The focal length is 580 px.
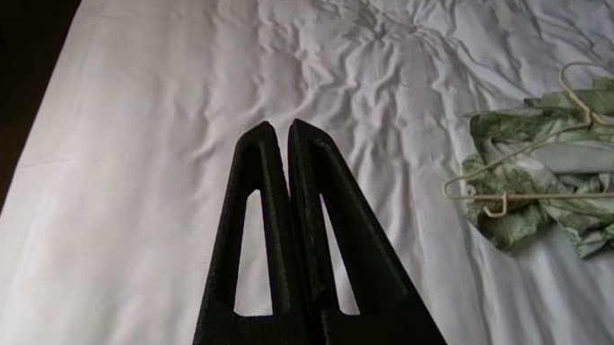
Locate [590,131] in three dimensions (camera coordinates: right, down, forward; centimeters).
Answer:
(33.8, -5.0, 73.8)

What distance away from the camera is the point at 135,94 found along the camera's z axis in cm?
75.3

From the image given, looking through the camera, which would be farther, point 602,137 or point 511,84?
point 511,84

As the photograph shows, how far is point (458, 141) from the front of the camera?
77.2 centimetres

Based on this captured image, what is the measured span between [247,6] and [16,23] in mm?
1066

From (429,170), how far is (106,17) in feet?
1.735

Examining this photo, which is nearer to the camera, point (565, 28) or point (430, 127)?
point (430, 127)

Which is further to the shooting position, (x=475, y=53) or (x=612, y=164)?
(x=475, y=53)

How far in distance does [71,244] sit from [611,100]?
68.3cm

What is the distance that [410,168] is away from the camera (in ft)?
2.407

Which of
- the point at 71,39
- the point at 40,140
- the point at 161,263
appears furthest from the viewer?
the point at 71,39

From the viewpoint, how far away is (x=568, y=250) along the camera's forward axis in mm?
682

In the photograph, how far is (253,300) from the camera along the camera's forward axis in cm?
58.9

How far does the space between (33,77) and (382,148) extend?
123.3 cm

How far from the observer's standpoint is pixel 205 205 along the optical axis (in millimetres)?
659

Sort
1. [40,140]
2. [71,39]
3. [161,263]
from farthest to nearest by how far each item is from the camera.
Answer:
[71,39], [40,140], [161,263]

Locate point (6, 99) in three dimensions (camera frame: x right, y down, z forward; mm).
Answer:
(-847, -207, 1506)

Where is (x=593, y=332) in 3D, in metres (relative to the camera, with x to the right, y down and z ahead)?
(0.287, 0.162, 0.623)

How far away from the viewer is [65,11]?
5.772 feet

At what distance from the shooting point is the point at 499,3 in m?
0.962

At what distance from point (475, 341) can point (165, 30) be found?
592 millimetres

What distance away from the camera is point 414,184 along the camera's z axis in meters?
0.719

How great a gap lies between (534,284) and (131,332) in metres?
0.429
